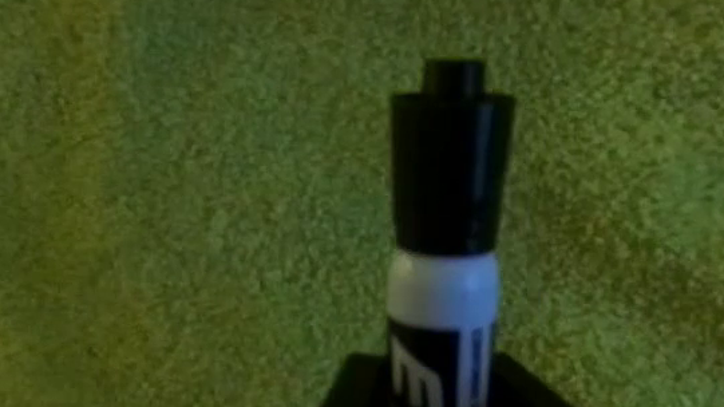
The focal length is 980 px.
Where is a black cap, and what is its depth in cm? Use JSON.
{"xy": [451, 121], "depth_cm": 13.3}
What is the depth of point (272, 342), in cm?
21.7
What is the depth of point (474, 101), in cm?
13.2
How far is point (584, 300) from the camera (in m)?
0.19
